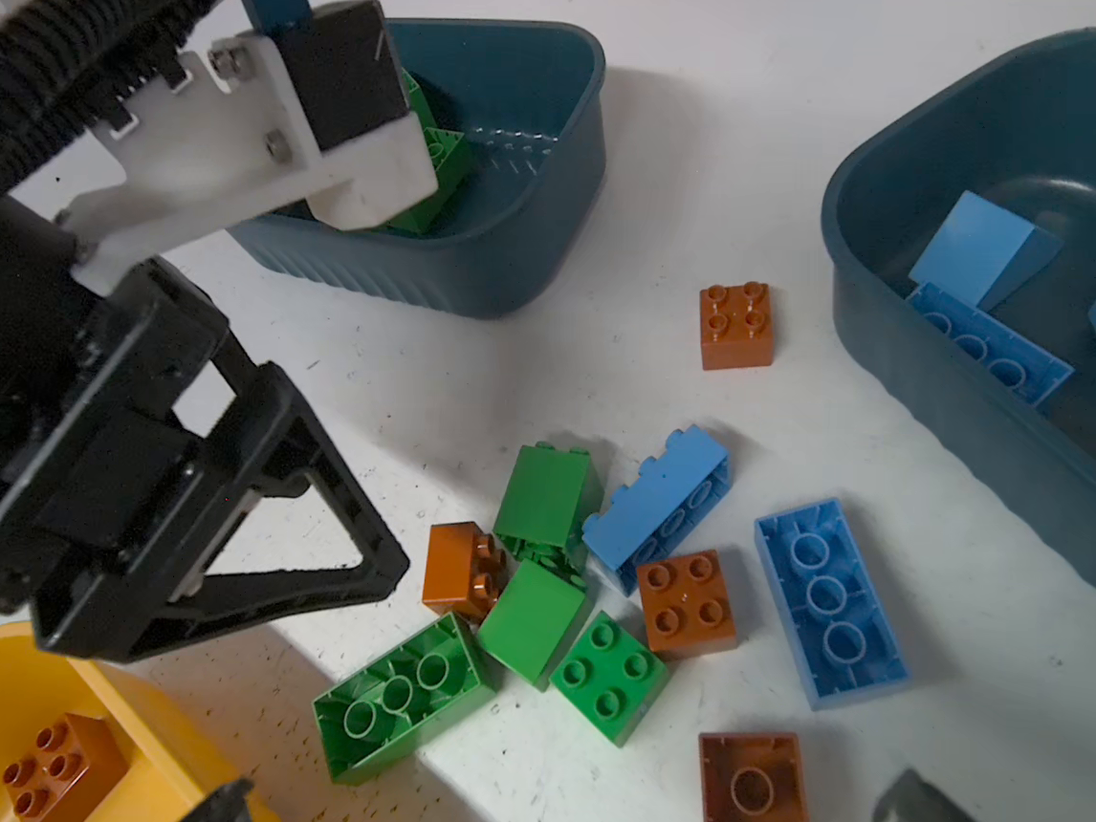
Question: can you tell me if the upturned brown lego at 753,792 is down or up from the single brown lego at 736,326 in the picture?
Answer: down

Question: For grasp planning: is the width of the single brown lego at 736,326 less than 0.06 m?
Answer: Yes.

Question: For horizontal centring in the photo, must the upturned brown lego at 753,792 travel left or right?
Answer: left

